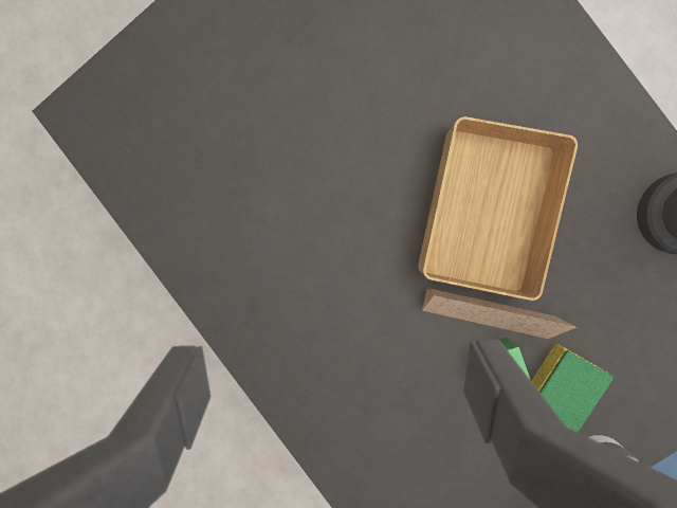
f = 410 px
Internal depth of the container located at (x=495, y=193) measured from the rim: 4.9 cm
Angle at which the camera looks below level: 84°
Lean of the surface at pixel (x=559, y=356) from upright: 2°
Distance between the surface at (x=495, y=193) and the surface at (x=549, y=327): 15.7 cm
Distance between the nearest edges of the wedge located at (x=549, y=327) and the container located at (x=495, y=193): 1.5 cm
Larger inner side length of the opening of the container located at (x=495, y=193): 16.4 cm
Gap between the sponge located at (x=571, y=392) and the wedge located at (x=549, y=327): 0.9 cm
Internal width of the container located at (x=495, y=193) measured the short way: 11.7 cm
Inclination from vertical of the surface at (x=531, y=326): 27°
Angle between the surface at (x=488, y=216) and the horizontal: 0°
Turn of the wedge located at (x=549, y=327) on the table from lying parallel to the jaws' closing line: 13°
